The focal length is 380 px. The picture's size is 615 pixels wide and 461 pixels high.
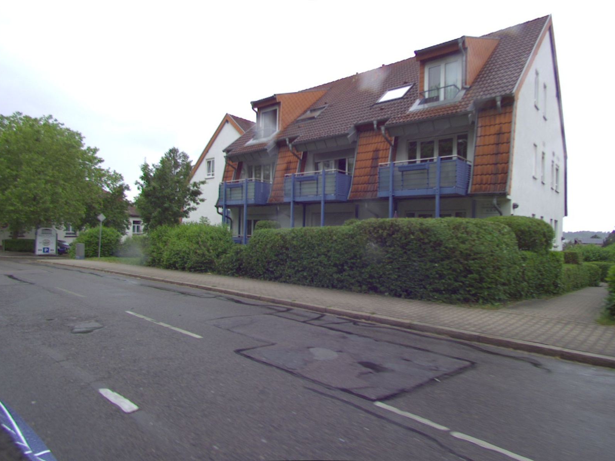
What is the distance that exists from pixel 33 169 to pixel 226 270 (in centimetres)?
2857

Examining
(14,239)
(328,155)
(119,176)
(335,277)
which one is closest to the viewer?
(335,277)

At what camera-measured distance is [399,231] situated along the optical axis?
9667mm

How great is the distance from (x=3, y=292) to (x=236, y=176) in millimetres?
12410

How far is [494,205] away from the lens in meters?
11.9

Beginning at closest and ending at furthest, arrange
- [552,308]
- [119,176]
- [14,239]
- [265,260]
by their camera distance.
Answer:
[552,308] → [265,260] → [119,176] → [14,239]

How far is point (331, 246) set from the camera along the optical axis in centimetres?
1127

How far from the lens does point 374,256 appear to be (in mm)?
10020

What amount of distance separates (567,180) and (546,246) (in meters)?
13.6

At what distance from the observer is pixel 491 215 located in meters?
12.8

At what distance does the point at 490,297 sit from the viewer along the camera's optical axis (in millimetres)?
8495

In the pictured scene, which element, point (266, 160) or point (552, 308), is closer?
point (552, 308)

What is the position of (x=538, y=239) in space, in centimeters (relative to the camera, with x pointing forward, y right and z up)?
(1055, 644, -24)

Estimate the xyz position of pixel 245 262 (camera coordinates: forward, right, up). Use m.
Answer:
(14.32, -2.32, -1.16)

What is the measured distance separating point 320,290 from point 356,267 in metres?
1.37

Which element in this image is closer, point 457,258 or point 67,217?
point 457,258

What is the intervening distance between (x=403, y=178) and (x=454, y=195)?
2.24 m

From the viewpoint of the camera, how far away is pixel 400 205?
49.5ft

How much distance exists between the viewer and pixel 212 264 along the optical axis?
16484 mm

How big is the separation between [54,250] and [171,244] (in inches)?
975

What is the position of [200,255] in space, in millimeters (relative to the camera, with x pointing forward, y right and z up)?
(16289, -4508, -1012)

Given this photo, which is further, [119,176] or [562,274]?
[119,176]

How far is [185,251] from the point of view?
17.1 m
